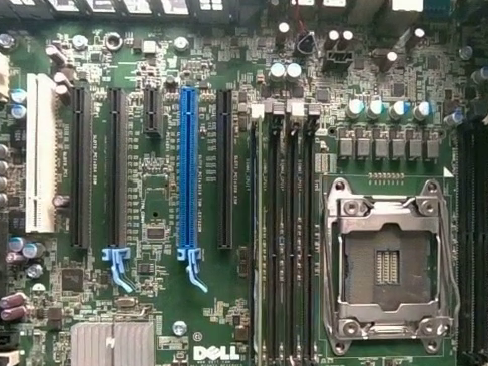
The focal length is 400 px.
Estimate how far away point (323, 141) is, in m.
0.234
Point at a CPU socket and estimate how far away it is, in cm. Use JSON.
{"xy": [388, 266], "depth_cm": 23.4}
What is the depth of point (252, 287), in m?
0.230
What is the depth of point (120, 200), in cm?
22.1
